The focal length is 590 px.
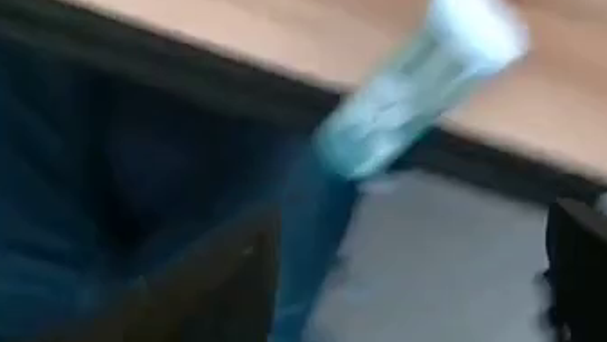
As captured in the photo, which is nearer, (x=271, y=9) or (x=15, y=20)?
(x=271, y=9)

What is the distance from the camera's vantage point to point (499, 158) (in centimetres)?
18.7

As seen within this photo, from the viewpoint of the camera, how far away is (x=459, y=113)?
18.2 centimetres

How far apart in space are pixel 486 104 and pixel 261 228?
4.27 inches

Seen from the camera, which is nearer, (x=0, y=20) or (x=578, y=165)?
(x=578, y=165)

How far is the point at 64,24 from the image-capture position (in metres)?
0.200

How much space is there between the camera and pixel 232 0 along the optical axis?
7.05 inches

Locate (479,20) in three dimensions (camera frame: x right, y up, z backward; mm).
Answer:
(49, 41, -155)

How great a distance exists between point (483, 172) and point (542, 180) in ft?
0.064

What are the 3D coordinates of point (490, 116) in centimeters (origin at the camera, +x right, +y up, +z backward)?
(5.9, 1.7, -17.9)

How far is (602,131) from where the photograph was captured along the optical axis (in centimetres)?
17.0

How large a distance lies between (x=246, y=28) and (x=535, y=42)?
0.288 ft

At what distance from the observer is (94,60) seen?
20.6 cm

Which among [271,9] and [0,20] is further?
[0,20]

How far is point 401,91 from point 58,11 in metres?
0.116

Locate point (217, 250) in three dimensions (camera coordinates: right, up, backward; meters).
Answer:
(-0.012, -0.011, -0.085)

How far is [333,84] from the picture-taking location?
187 mm

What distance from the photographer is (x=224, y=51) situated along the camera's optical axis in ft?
0.627

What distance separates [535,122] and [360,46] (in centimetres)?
5.9

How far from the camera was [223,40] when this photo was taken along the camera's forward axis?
7.44 inches

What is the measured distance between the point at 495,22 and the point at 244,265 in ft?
0.354
